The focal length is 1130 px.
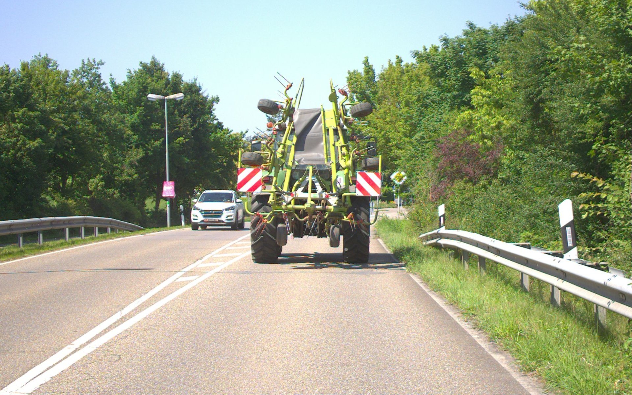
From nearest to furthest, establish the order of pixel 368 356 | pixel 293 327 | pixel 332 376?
pixel 332 376
pixel 368 356
pixel 293 327

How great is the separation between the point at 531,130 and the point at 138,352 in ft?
43.2

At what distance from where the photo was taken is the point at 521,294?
13645 millimetres

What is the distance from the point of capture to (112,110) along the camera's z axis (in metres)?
62.8

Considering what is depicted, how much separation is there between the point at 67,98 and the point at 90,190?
25.8 feet

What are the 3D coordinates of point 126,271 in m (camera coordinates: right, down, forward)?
(-3.26, 1.34, 19.59)

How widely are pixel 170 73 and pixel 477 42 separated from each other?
3268 cm

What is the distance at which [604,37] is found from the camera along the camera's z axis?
16.8 meters

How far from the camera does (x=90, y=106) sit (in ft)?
185

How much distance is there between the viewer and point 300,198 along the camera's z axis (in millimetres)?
19758

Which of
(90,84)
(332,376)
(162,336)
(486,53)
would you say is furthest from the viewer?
(90,84)

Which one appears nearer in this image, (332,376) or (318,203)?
(332,376)

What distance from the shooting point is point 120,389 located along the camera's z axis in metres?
7.95

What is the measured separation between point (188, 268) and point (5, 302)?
6.77 metres

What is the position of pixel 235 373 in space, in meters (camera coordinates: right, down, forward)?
(-0.61, 1.40, 8.81)

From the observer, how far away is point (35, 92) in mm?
48911

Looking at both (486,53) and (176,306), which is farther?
(486,53)

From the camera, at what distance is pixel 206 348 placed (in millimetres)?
10127

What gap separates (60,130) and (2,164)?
516 centimetres

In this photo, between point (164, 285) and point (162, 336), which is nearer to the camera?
point (162, 336)

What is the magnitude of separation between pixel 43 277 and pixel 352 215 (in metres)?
5.37

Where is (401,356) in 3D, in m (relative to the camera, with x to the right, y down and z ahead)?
(0.74, 1.38, 9.59)

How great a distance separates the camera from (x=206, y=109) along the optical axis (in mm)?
77249
